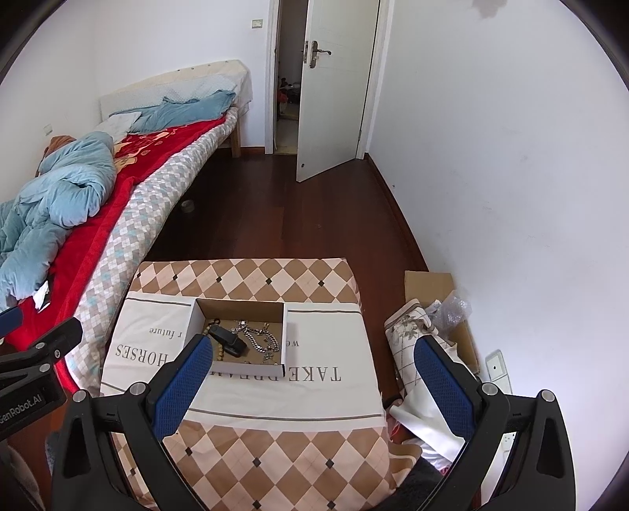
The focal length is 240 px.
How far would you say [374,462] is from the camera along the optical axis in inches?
12.15

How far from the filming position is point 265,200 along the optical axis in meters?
1.567

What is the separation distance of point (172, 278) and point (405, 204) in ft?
4.433

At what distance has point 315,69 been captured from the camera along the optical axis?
3.780 feet

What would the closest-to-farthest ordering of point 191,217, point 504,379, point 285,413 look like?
point 285,413 → point 504,379 → point 191,217

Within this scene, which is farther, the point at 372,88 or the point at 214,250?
the point at 372,88

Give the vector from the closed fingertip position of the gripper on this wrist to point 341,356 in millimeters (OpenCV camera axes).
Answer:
(54, 138, 321)

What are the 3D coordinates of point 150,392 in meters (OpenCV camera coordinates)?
(-0.057, 0.044, 0.063)

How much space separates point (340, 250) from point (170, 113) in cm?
169.3

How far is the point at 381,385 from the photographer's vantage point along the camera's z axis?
2.733ft

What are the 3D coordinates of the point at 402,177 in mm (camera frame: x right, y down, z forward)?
(585, -585, 1437)

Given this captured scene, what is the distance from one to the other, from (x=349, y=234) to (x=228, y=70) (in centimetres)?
165.2

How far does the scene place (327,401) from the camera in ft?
1.268

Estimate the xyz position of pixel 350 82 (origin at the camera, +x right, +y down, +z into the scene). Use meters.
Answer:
(0.285, -1.417, 1.451)

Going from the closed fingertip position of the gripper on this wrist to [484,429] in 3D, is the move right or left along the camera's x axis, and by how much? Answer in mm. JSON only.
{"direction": "right", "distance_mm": 51}

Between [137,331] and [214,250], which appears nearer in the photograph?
[137,331]

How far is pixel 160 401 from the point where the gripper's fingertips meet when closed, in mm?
87

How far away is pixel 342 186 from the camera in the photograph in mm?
1781

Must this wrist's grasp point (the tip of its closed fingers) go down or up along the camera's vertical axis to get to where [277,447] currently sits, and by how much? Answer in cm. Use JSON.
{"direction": "down", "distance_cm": 26.7}

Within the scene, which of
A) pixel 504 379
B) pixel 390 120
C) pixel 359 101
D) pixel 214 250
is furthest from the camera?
pixel 359 101

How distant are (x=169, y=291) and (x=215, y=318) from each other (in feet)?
0.508

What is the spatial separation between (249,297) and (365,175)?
175.1 centimetres

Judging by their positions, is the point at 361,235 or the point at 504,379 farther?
the point at 361,235

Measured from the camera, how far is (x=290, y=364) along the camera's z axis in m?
0.430

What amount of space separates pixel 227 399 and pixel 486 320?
836 millimetres

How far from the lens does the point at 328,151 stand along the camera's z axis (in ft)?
5.919

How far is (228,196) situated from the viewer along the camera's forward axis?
1581 millimetres
